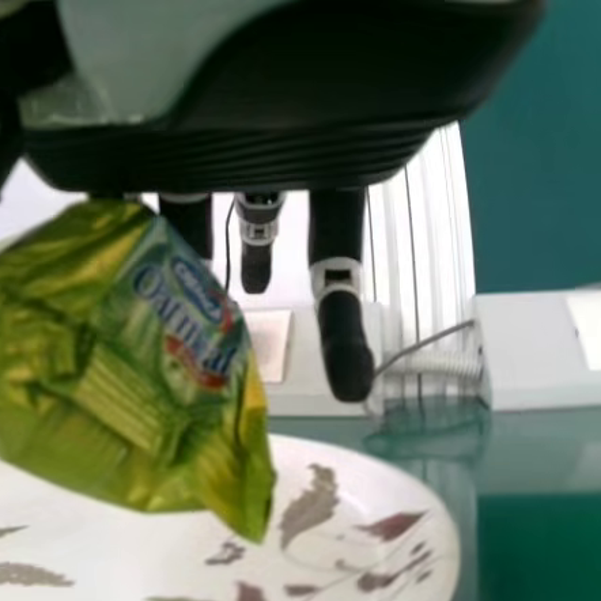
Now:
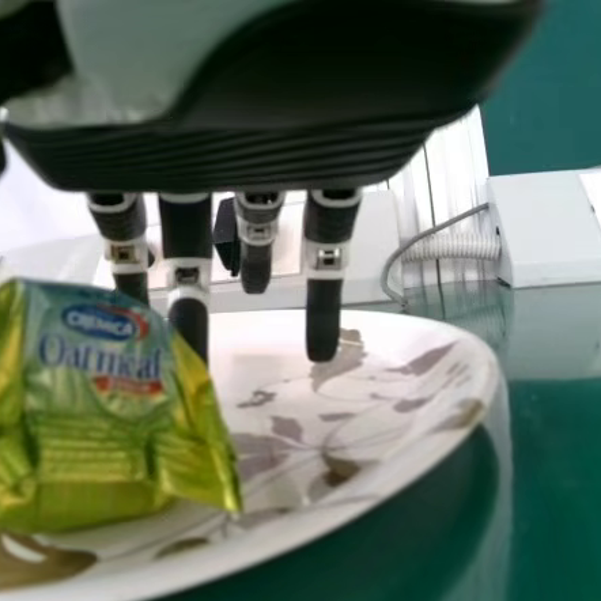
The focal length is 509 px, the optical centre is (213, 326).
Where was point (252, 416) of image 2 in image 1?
[219, 579]
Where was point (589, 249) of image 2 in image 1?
[570, 374]
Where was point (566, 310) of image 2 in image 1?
[541, 446]
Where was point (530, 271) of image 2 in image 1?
[510, 395]
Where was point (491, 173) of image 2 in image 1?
[478, 291]
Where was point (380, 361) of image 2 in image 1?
[350, 513]
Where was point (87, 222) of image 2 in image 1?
hidden
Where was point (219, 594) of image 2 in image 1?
out of view
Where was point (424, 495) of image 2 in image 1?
out of view
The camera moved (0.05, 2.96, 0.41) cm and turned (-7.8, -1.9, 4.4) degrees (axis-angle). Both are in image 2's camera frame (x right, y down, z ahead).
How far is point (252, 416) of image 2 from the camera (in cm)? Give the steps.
Match in image 1: (219, 579)
Lens distortion: too large to triangulate
Estimated depth ≈ 15.1 cm
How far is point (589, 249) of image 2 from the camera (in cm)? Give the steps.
Match in image 1: (570, 374)
Lens distortion: too large to triangulate
Estimated depth ≈ 33.7 cm
